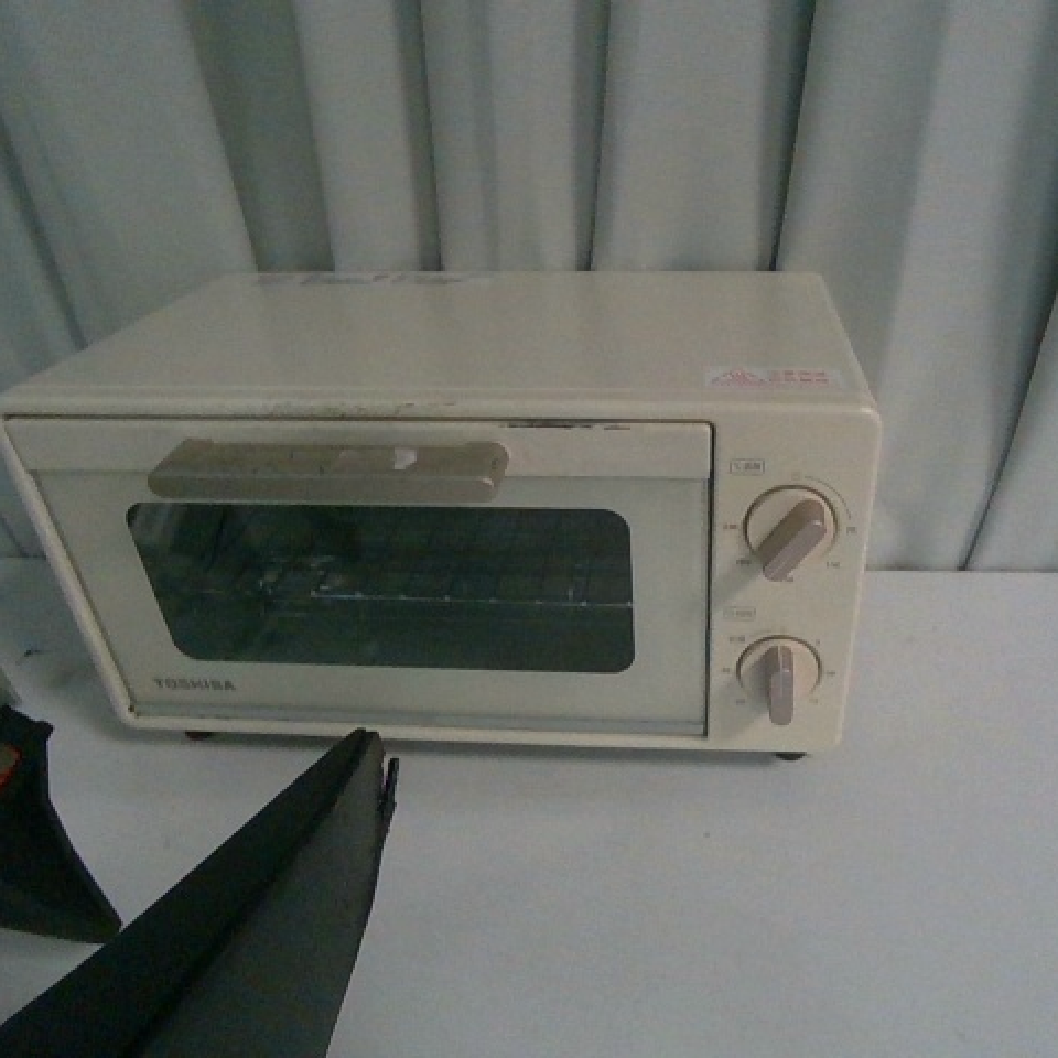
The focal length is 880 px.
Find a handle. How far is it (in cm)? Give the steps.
Position in the image: (329, 468)
Opposite edges: (153, 471), (505, 474)
Apparent size = sqrt((505 - 153)^2 + (474 - 471)^2) = 352 px
Physical size ≈ 13.5 cm
Distance from the camera = focal length * physical size / apparent size = 880 * 13.5 / 352 = 33.8 cm
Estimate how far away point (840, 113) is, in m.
0.441
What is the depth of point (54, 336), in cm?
53.3
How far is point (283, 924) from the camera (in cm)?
7.6
